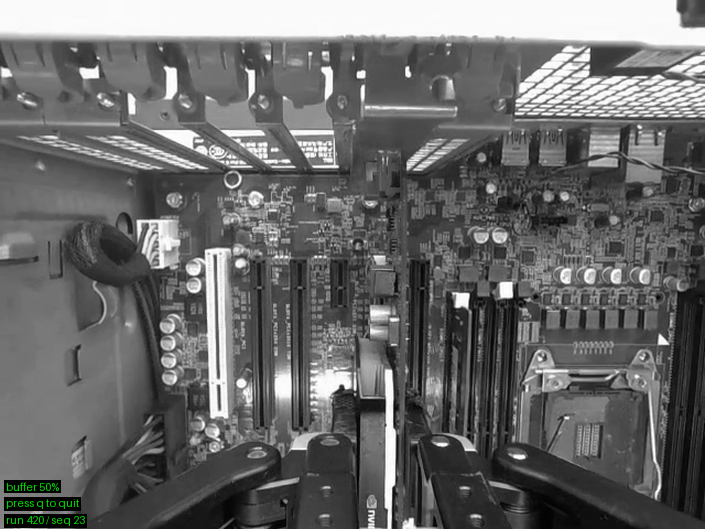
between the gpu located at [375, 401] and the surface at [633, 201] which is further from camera surface at [633, 201]
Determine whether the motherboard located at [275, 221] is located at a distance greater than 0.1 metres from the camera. yes
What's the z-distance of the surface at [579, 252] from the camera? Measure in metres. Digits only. 0.226
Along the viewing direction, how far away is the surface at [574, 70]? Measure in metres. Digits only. 0.128
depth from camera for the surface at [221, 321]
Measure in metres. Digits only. 0.218
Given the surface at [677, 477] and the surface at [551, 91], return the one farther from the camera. surface at [677, 477]
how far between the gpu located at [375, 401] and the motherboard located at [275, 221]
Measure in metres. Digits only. 0.117
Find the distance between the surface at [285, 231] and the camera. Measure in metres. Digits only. 0.224
